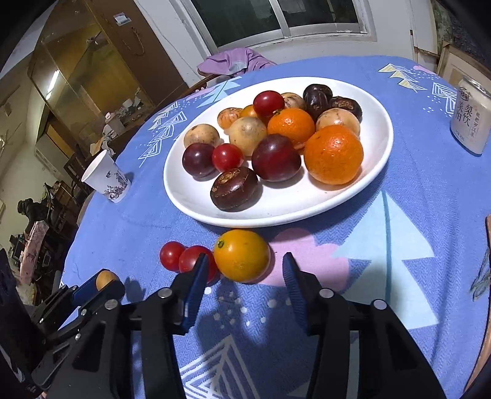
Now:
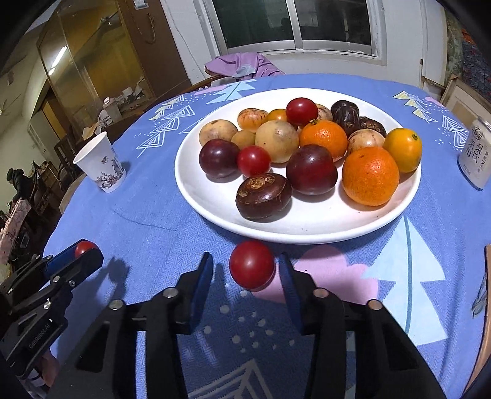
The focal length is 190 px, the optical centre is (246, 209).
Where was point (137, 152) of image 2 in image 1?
[139, 162]
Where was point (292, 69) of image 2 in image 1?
[284, 58]
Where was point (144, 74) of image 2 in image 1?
[140, 85]
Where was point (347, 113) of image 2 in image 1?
[313, 97]
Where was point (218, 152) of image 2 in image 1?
[197, 154]
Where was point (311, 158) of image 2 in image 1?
[271, 147]
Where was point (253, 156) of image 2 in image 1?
[224, 153]
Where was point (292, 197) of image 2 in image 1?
[263, 186]
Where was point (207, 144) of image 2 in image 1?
[187, 149]
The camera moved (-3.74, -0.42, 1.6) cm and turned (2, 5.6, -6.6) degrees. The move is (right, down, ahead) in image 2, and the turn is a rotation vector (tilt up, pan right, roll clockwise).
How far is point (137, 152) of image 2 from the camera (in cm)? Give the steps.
Match in image 1: (139, 162)
Lens distortion: too large to triangulate
Depth ≈ 31.0 cm
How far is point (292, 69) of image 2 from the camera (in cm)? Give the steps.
Match in image 1: (284, 58)
Lens distortion: too large to triangulate
Depth ≈ 93.9 cm
